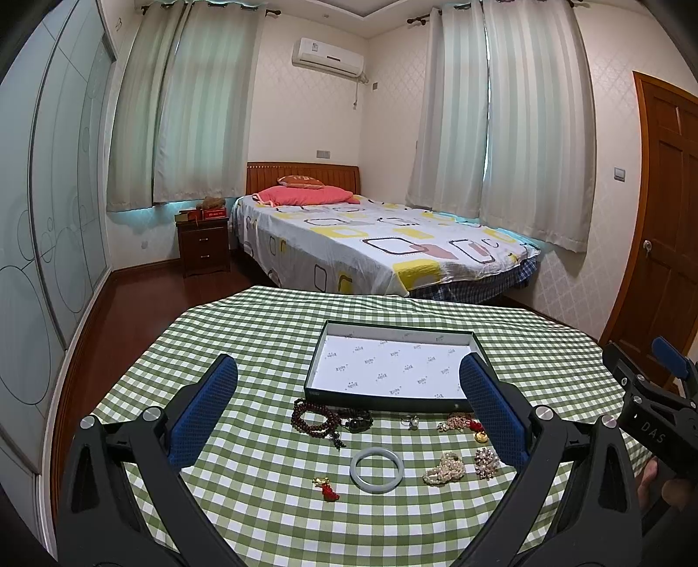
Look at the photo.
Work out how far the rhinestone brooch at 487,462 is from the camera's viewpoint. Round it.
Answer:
1 foot
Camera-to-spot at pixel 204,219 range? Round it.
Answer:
6 feet
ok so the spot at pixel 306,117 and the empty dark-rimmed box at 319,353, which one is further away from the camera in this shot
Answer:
the spot at pixel 306,117
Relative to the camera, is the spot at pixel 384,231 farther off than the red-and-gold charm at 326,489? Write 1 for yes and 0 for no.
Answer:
1
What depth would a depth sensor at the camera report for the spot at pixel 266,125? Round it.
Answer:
7 feet
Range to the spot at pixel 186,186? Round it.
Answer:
6 feet
